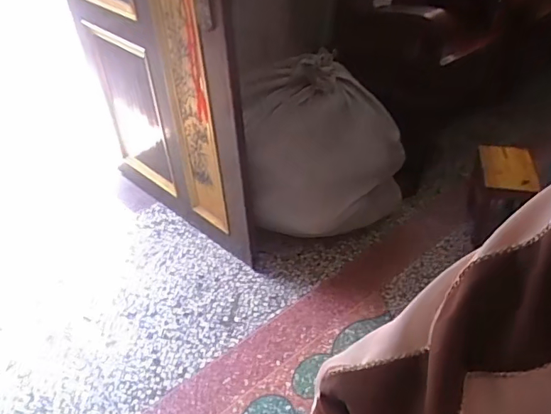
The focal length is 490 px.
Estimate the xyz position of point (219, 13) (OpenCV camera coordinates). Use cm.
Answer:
(-14.2, -49.5, 126.3)

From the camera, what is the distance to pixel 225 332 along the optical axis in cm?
156.9

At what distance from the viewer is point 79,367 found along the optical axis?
1.487m

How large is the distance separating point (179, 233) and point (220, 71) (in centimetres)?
77.2

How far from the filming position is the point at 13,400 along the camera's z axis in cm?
140.7

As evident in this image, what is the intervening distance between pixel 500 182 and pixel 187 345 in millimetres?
1189

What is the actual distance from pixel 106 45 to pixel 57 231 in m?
0.846

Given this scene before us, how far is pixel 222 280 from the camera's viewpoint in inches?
68.99

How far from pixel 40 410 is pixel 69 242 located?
0.786m

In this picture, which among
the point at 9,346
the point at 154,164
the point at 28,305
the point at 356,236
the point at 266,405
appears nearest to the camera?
the point at 266,405

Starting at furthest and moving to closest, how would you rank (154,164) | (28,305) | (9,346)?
(154,164) → (28,305) → (9,346)

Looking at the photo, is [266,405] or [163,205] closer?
[266,405]

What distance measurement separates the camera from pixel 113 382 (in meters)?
1.449

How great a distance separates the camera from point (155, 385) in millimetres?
1430

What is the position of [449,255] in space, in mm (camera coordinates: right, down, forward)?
(652, 179, 1798)

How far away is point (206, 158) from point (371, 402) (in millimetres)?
1471

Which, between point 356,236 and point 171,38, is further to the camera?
point 356,236

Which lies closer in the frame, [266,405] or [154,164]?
[266,405]

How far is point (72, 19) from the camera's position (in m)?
1.768

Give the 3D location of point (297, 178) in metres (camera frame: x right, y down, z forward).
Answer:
(0.076, -0.097, 1.646)

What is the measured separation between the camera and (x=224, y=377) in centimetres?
144.7

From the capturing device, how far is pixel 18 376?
1.468 meters

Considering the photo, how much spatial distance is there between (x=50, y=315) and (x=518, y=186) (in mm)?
1659
